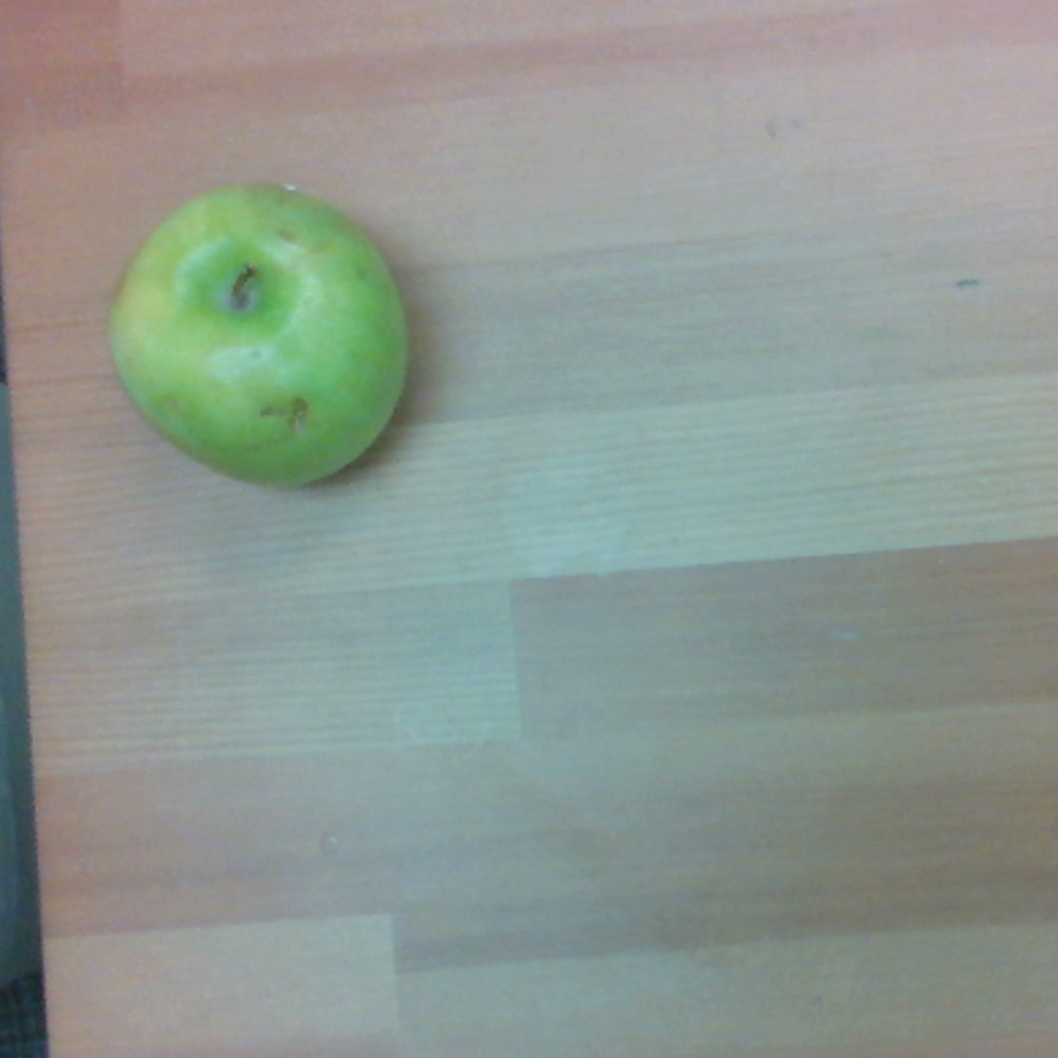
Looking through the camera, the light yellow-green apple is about 39 centimetres away.
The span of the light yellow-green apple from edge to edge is 7 centimetres.
